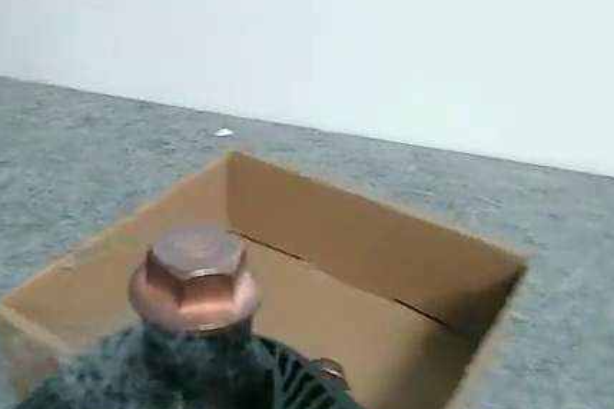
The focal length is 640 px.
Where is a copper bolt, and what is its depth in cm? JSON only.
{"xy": [193, 283], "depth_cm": 9.0}
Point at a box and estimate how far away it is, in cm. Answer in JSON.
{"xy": [378, 289], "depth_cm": 31.7}
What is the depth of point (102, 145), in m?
0.451
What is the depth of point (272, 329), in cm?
29.7
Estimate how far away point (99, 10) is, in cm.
48.0
